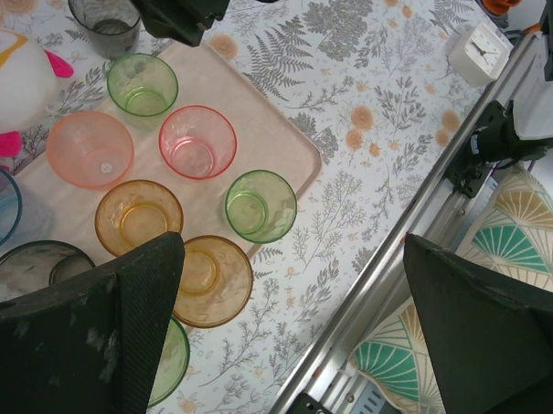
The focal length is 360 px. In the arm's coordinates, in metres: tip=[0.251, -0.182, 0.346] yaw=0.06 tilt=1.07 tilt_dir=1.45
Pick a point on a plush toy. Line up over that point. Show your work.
Plush toy: pixel (31, 70)
Where the gripper would land: (224, 249)
Offset right in the picture ≈ -0.200 m
Offset up in the picture ≈ 0.181 m
Picture right, in the arm's axes = (cos(yaw), sin(yaw)) = (cos(0.06), sin(0.06)) = (0.998, 0.060)
Picture up, in the arm's axes = (-sin(yaw), cos(yaw)) = (-0.060, 0.998)
Move = offset right · picture right + offset up · picture up = -0.200 · (0.998, 0.060) + 0.181 · (-0.060, 0.998) = (-0.210, 0.169) m
New position = tip + move = (0.251, -0.182) + (-0.210, 0.169) = (0.041, -0.013) m
Distance to move = √((-0.210)² + 0.169²) = 0.270 m
Already lined up (within 0.02 m)? 0.270 ≥ 0.02, so no
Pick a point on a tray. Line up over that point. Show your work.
Tray: pixel (59, 208)
Where the gripper would land: (224, 249)
Offset right in the picture ≈ -0.180 m
Offset up in the picture ≈ 0.047 m
Picture right, in the arm's axes = (cos(yaw), sin(yaw)) = (cos(0.06), sin(0.06)) = (0.998, 0.060)
Picture up, in the arm's axes = (-sin(yaw), cos(yaw)) = (-0.060, 0.998)
Move = offset right · picture right + offset up · picture up = -0.180 · (0.998, 0.060) + 0.047 · (-0.060, 0.998) = (-0.182, 0.036) m
New position = tip + move = (0.251, -0.182) + (-0.182, 0.036) = (0.069, -0.146) m
Distance to move = √((-0.182)² + 0.036²) = 0.186 m
Already lined up (within 0.02 m)? 0.186 ≥ 0.02, so no
